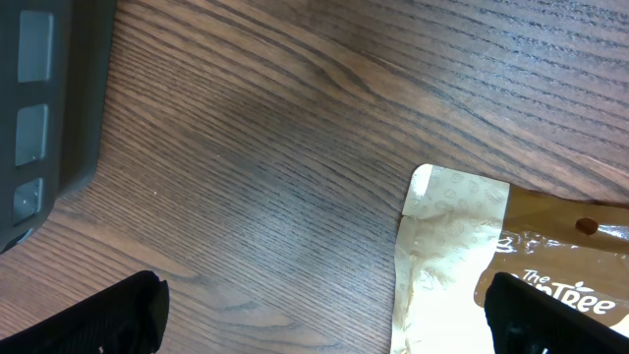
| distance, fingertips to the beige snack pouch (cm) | 11 |
